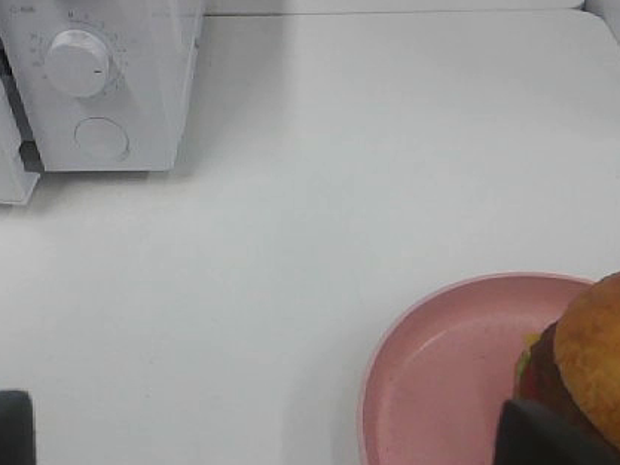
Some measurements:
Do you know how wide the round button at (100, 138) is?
1.4 inches
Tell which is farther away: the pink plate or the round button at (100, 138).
the round button
